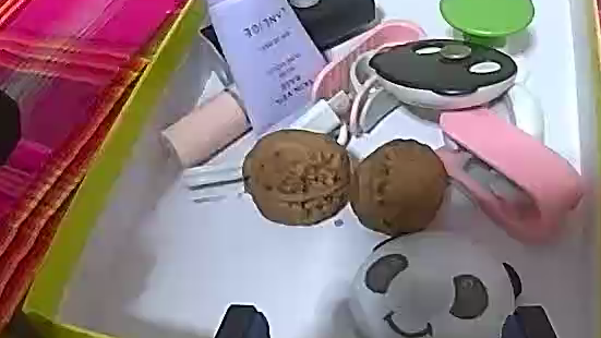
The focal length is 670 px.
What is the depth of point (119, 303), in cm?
19.5
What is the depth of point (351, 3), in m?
0.255
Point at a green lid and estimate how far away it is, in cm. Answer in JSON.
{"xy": [487, 5], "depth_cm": 23.2}
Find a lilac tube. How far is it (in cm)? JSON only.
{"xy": [260, 35], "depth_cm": 21.6}
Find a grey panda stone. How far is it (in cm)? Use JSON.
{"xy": [436, 291], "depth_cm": 17.3}
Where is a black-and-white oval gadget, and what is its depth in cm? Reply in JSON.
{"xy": [440, 70], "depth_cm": 20.6}
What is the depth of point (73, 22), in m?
0.308
